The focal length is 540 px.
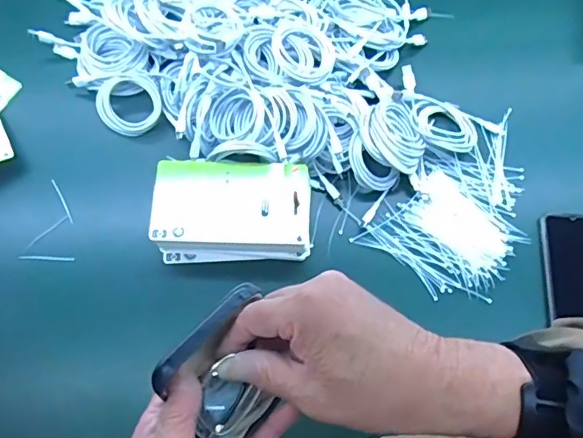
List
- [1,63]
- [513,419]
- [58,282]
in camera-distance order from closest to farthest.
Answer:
[513,419], [58,282], [1,63]

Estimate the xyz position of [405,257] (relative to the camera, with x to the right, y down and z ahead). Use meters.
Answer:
(0.141, 0.048, 0.662)

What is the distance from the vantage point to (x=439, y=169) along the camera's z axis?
691 mm

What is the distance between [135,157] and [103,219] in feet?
0.29

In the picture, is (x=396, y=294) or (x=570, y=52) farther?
(x=570, y=52)

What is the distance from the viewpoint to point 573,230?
0.66 m

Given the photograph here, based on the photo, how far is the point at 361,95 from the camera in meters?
0.71

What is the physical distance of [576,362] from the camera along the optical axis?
291mm

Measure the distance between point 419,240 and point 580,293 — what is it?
0.20 m

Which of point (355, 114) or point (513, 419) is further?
point (355, 114)

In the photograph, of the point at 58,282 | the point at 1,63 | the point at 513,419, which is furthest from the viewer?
the point at 1,63

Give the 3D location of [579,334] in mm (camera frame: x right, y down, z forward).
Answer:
(172, 69, 321)

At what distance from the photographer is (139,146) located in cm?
69.9

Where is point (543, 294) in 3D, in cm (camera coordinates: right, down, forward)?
(29.9, 9.0, 63.9)

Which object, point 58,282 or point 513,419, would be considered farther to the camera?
point 58,282

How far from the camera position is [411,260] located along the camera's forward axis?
661 mm

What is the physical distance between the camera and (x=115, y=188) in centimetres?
68.4

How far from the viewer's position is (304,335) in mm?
301

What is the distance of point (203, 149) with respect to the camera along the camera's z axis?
2.165 feet

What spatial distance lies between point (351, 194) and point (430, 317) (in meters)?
0.18

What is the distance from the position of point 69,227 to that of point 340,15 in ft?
1.47

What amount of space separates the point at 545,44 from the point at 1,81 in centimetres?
77.7

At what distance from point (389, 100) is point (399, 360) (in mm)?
465
